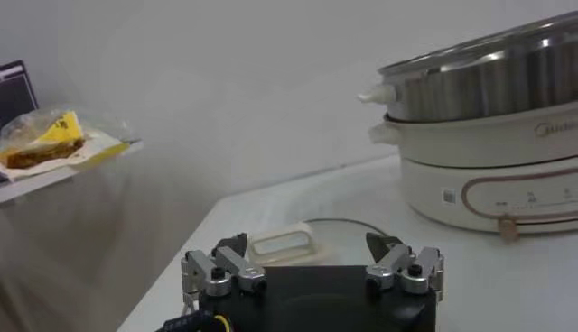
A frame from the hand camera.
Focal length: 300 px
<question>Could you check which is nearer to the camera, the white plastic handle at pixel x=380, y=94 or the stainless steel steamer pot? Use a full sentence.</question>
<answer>From the camera's viewpoint, the closer of the white plastic handle at pixel x=380, y=94 and the stainless steel steamer pot is the stainless steel steamer pot.</answer>
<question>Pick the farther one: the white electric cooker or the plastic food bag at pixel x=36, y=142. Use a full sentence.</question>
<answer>Out of the white electric cooker and the plastic food bag at pixel x=36, y=142, the one further from the camera is the plastic food bag.</answer>
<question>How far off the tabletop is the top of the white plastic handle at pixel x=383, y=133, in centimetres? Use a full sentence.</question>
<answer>Measured up from the tabletop, the highest point of the white plastic handle at pixel x=383, y=133 is at 14.0 cm.</answer>
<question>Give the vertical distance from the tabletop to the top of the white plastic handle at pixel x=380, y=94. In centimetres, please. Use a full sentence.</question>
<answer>Measured up from the tabletop, the highest point of the white plastic handle at pixel x=380, y=94 is at 19.8 cm.</answer>
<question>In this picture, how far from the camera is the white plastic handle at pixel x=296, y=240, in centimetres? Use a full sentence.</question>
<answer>Looking through the camera, the white plastic handle at pixel x=296, y=240 is about 39.1 cm away.</answer>
